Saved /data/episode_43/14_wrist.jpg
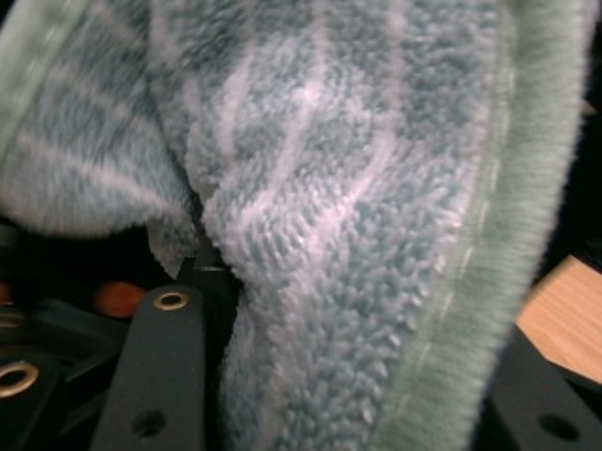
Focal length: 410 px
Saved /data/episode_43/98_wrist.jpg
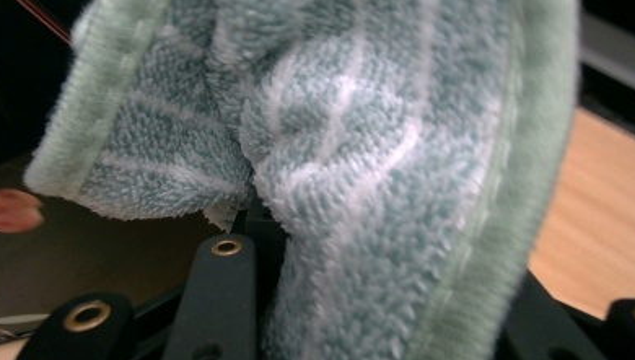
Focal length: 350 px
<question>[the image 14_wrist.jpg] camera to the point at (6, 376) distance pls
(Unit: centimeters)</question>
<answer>The point at (6, 376) sits 5.9 cm from the camera.</answer>
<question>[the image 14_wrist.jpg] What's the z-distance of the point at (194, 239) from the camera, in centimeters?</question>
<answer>The camera sees the point at (194, 239) at a depth of 10.2 cm.</answer>
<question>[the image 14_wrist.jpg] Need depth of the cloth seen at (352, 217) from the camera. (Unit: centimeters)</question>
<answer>The cloth seen at (352, 217) appears at a camera distance of 6.4 cm.</answer>
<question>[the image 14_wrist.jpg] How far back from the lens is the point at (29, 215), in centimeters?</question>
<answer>In camera coordinates, the point at (29, 215) has a depth of 8.7 cm.</answer>
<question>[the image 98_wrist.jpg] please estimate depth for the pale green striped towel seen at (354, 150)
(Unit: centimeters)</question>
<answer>The camera's distance to the pale green striped towel seen at (354, 150) comes out to 6.5 cm.</answer>
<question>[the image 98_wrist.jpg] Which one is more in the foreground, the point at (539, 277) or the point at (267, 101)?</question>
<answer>Between the point at (539, 277) and the point at (267, 101), the one closer to the camera is the point at (267, 101).</answer>
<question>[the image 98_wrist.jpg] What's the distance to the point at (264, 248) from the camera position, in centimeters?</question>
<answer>The camera depth at the point at (264, 248) is 8.7 cm.</answer>
